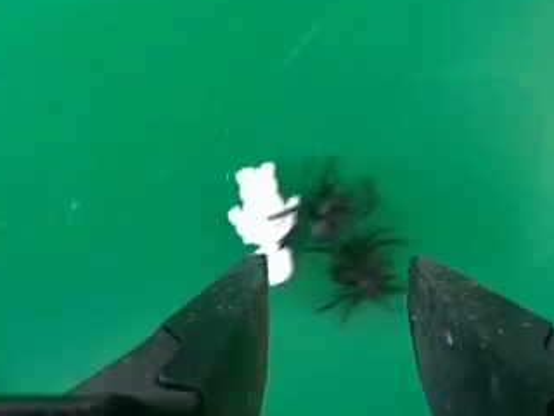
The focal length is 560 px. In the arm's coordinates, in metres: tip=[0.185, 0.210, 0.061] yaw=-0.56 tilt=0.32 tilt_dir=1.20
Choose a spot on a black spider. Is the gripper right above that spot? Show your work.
Black spider: pixel (362, 274)
Spot straight below the gripper: (335, 235)
Error right in the image ~ 0.008 m
Error up in the image ~ -0.013 m
Image right, in the arm's axes = (cos(yaw), sin(yaw)) = (cos(-0.56), sin(-0.56)) = (0.847, -0.531)
Image up, in the arm's axes = (-sin(yaw), cos(yaw)) = (0.531, 0.847)
Move = error right * image right + error up * image up = 0.008 * (0.847, -0.531) + (-0.013) * (0.531, 0.847) = (0.000, -0.015) m
Target = tip + move = (0.185, 0.210) + (0.000, -0.015) = (0.185, 0.195) m
Distance to move = sqrt(0.000**2 + (-0.015)**2) = 0.015 m
Lined up (within 0.02 m)? 0.015 < 0.02, so yes
